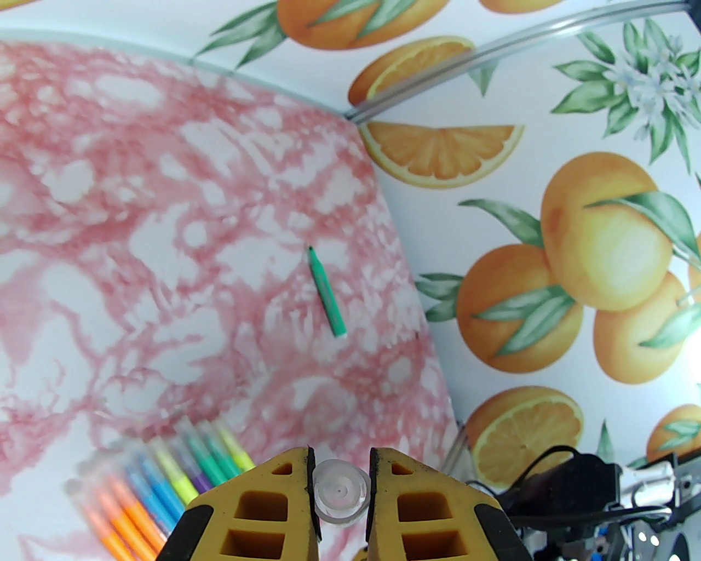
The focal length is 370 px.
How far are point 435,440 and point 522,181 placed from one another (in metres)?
0.515

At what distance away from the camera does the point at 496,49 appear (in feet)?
1.859

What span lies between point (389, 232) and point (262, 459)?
1.633ft

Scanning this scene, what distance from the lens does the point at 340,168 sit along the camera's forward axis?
24.32 inches

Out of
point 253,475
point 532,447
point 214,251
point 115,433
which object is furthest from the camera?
point 532,447

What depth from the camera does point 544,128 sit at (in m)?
0.585

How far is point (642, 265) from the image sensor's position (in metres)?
0.526

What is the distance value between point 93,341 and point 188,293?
103 mm

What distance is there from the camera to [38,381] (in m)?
0.173

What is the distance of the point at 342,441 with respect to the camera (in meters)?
0.415

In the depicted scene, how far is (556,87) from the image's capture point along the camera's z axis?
551mm

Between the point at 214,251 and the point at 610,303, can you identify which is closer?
the point at 214,251

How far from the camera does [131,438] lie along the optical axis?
0.220 m

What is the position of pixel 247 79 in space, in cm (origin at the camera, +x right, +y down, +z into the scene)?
(-14.4, -31.3, 49.5)

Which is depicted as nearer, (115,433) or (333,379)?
(115,433)

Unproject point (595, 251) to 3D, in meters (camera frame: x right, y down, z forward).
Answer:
(0.485, -0.059, 0.577)

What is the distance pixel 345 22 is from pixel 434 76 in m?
0.278
